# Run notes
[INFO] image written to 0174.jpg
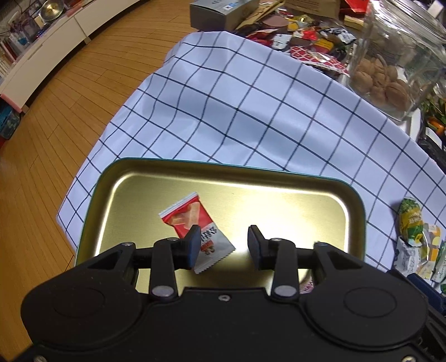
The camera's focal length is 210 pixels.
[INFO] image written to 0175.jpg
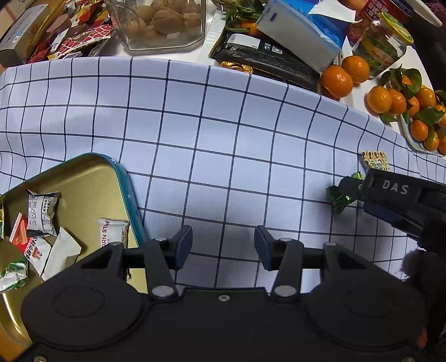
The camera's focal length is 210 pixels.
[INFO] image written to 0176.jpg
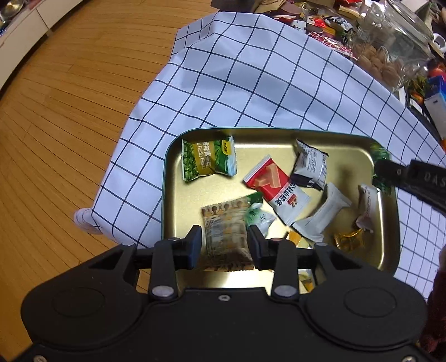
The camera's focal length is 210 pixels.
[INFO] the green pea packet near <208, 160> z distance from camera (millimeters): 233
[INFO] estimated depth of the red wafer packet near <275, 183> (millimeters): 242
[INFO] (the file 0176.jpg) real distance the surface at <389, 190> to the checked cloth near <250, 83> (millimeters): 224
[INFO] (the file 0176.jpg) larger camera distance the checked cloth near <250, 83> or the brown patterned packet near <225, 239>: checked cloth
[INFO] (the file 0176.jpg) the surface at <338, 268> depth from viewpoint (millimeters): 78
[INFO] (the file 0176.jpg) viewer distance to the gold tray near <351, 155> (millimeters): 268
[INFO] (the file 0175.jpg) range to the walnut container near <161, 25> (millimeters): 195
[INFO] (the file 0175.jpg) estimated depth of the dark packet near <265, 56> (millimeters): 219
